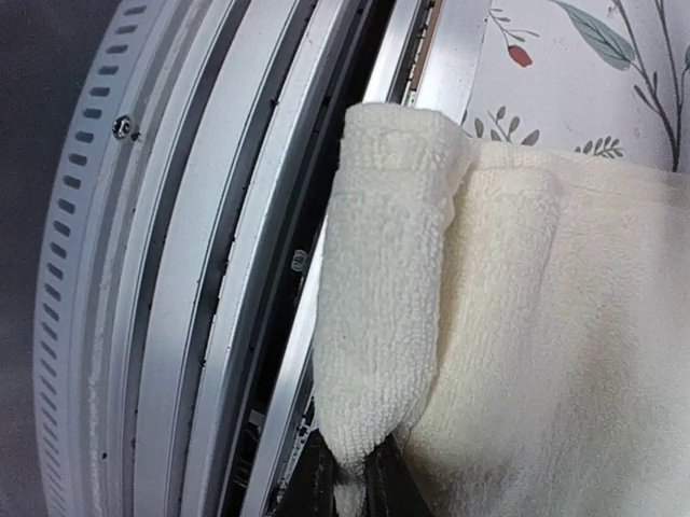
Input: Work out how far the spot at (86, 411) is from the camera's viewpoint. Use centimetres. No need to be exact.
Output: 14
Input: distance camera the spot at (270, 28)
Use centimetres. No need to be exact.
Output: 11
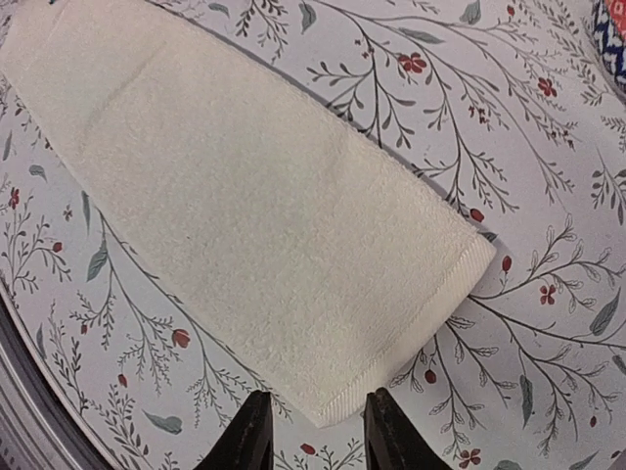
Input: Work out how far the spot at (261, 426) is from the camera's viewpoint. Use centimetres. No need to be exact.
Output: 8
Input: distance camera the spot at (521, 294)
Use centimetres. No need to be exact.
Output: 15
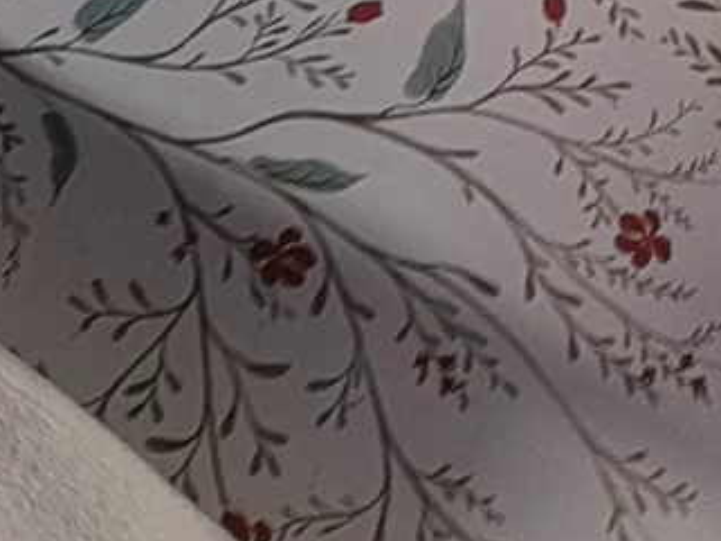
Input: Work out how far the spot at (50, 84) is from the camera's viewpoint. Use centimetres. No need to be exact.
Output: 21
Input: distance camera the spot at (183, 203)
Use centimetres. No need to be exact.
Output: 20
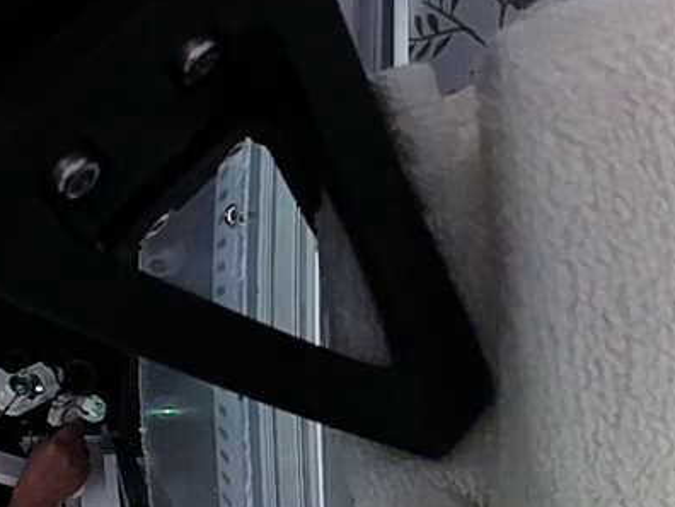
Input: Work out how far the spot at (92, 134) is from the camera's viewpoint. Use centimetres. No need to be exact.
Output: 7
Input: distance camera the spot at (510, 359)
Use centimetres. No need to be exact.
Output: 8
